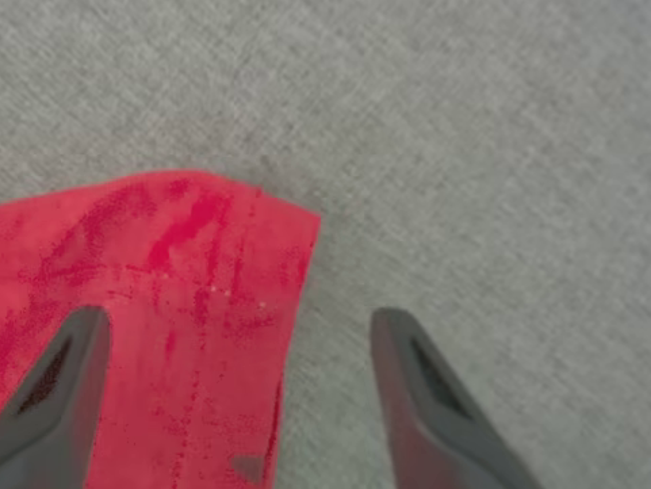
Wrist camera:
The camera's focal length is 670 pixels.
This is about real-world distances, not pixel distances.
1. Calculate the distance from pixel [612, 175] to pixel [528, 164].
0.022 m
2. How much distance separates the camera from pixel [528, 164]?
0.161 m
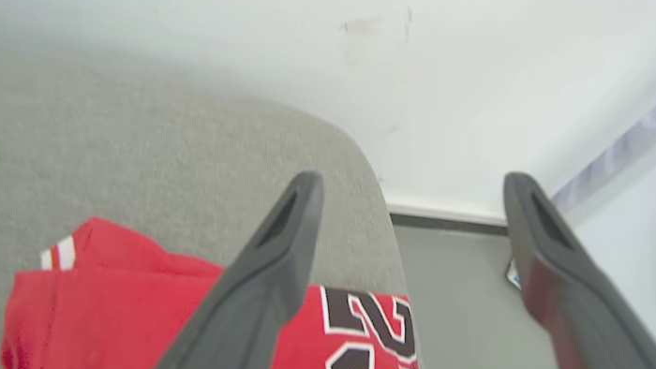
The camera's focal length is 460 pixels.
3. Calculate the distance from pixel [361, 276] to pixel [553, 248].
0.245 m
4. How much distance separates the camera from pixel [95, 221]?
0.251 m
